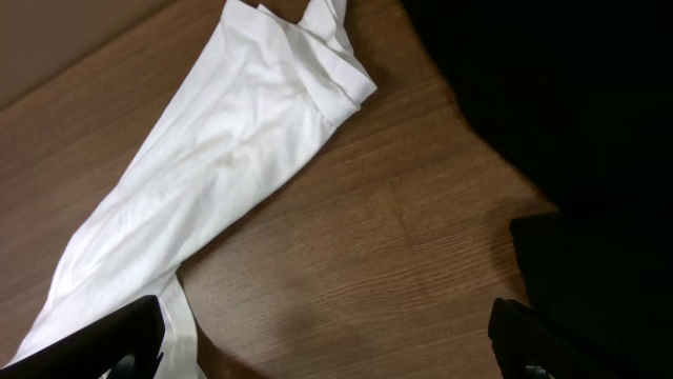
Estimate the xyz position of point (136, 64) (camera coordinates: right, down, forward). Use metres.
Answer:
(-0.222, -0.139, 0.381)

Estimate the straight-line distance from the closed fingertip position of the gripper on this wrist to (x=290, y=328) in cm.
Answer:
21.7

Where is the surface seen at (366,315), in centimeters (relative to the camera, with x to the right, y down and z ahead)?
(2.7, 10.3, 27.6)

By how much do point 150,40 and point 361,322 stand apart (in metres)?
0.37

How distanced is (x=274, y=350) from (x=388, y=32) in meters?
0.30

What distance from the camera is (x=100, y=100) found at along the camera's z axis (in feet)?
1.27

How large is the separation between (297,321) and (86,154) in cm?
30.5

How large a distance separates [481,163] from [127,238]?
31.1 cm

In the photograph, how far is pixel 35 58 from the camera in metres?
0.38

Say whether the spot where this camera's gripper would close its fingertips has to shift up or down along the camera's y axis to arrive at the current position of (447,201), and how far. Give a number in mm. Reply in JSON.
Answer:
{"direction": "up", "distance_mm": 24}

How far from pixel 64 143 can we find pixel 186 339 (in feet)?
0.90

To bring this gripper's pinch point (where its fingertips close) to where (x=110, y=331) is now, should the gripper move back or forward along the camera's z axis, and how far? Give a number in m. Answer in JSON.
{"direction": "back", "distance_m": 0.023}

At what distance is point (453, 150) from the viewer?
27.7 centimetres

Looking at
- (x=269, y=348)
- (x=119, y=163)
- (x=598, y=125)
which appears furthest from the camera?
(x=119, y=163)

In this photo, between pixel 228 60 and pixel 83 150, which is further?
pixel 83 150

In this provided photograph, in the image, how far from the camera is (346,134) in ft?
1.00

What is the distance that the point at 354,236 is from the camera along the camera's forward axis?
0.29 m

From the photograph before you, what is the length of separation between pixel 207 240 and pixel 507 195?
25.3 cm

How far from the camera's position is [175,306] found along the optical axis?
12.75 inches

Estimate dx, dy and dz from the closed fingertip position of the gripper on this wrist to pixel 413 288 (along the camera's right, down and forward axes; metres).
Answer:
(0.064, 0.044, 0.175)

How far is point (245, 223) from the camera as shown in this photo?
31.7 cm

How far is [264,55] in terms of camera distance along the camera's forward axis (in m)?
0.32

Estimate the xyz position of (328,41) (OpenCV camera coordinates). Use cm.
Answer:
(-0.4, -12.7, 29.5)

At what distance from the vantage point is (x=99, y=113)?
0.39 m

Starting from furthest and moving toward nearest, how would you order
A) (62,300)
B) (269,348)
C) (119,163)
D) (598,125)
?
(119,163) > (62,300) > (269,348) > (598,125)

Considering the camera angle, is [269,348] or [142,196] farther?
[142,196]

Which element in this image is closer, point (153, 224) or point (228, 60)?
point (153, 224)
